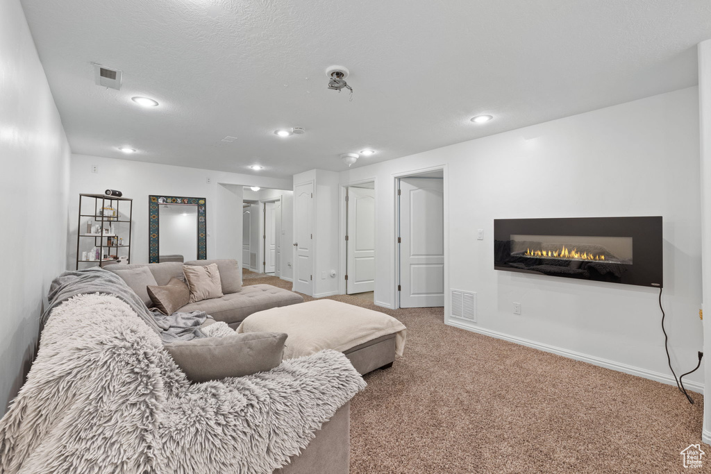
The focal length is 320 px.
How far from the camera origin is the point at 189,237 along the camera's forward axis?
545cm

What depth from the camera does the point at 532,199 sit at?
10.9 feet

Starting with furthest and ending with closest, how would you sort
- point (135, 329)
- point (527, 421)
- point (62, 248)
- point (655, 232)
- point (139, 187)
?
point (139, 187), point (62, 248), point (655, 232), point (527, 421), point (135, 329)

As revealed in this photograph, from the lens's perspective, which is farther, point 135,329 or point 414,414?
point 414,414

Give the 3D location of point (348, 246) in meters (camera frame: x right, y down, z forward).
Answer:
(-0.14, 0.17, 5.94)

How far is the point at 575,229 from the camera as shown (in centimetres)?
297

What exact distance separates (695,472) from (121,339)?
2703 millimetres

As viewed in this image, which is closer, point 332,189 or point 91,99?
point 91,99

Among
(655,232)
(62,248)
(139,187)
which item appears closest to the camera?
(655,232)

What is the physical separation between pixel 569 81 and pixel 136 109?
143 inches

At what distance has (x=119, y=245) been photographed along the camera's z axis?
15.5 ft

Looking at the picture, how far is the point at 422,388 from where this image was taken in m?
2.45

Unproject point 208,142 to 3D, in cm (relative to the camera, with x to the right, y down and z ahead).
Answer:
(-184, -118, 399)

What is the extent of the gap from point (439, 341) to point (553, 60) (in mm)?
2725

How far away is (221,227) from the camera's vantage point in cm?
582

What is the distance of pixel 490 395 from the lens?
235 centimetres

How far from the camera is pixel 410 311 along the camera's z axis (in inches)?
188

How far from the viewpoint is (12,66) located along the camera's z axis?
148 centimetres

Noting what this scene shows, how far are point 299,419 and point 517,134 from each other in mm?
3465

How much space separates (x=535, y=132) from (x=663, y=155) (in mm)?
1040

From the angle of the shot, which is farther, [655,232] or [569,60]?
[655,232]

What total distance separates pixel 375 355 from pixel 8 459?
83.3 inches

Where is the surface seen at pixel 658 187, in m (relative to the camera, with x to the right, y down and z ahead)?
(2.45, -0.40, 2.58)
